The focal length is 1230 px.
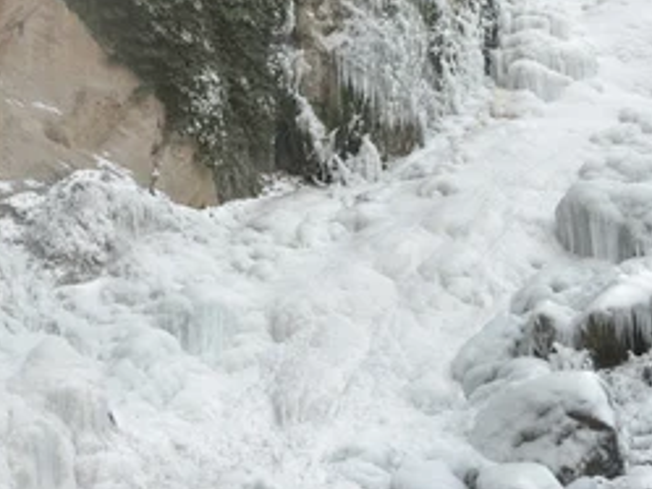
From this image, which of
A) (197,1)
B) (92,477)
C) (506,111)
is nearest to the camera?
(92,477)

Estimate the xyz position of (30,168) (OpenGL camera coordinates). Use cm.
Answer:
(-310, 79, -1283)

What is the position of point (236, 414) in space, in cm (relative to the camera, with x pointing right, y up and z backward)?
(-80, -153, -1102)

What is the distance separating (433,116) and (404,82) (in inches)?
32.1

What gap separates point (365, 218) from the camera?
14796 mm

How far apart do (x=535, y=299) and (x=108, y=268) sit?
446 cm

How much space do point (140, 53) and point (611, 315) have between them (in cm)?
601

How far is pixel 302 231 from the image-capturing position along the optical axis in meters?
14.3

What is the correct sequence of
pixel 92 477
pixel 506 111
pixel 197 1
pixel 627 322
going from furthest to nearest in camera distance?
pixel 506 111 > pixel 197 1 > pixel 627 322 > pixel 92 477

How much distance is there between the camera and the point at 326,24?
52.5ft

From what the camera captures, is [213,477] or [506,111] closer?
[213,477]

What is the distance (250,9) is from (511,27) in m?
5.93

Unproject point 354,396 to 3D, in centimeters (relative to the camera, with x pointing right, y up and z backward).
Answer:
(27, -145, -1174)

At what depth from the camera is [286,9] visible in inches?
610

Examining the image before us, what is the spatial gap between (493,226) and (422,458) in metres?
4.63

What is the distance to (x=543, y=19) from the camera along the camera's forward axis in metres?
19.4

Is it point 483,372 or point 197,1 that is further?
point 197,1

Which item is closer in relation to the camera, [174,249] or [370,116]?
[174,249]

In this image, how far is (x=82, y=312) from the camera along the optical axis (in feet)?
39.1

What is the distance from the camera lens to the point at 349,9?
52.9ft

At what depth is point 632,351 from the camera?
11.8m

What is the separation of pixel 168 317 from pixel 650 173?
658 centimetres

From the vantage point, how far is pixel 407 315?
13033 mm
